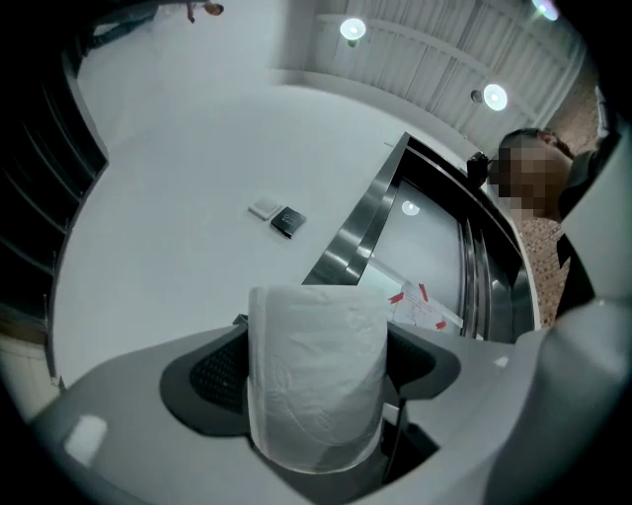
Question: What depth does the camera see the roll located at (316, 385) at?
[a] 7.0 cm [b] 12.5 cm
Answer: [a] 7.0 cm

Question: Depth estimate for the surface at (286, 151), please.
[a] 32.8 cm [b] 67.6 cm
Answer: [b] 67.6 cm

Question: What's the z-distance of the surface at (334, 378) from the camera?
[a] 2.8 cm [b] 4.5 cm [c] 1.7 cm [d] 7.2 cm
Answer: [d] 7.2 cm

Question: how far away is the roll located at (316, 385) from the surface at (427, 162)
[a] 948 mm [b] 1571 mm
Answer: [b] 1571 mm

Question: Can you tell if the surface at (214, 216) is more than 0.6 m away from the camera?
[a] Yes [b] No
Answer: [b] No

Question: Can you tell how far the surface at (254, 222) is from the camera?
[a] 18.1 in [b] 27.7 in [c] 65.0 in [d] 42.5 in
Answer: [a] 18.1 in

